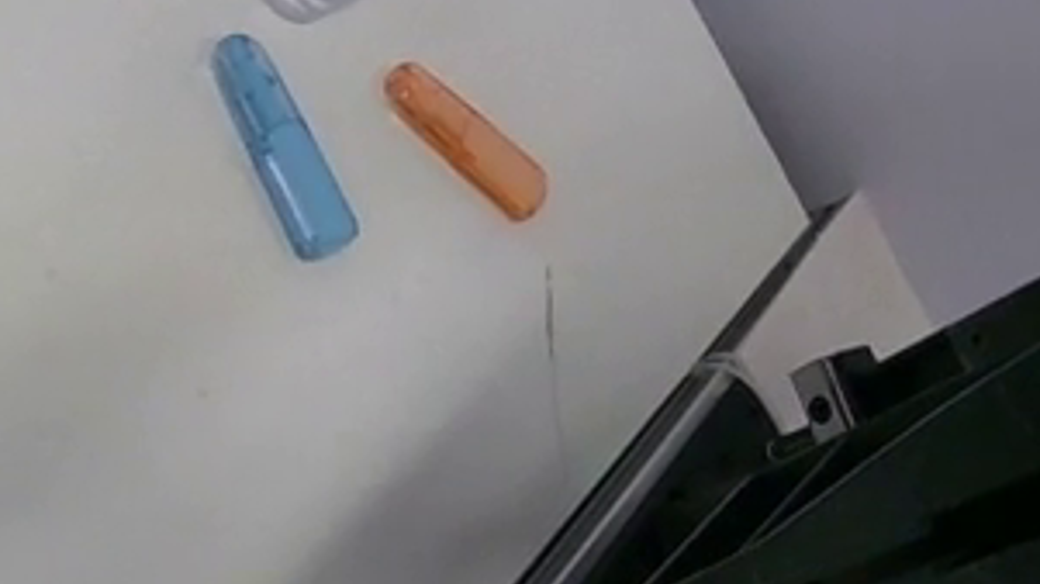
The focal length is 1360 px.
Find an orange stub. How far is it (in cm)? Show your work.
Position in the image: (464, 139)
Edge pixels: (389, 73), (540, 205)
Size in pixels = √((540 - 389)² + (205 - 73)²) = 201 px
Real size ≈ 8.4 cm
Depth = focal length · real size / size in pixels = 1360 · 8.4 / 201 = 56.8 cm
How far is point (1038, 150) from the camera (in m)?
0.717
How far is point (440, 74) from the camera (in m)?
0.574
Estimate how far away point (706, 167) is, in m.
0.700
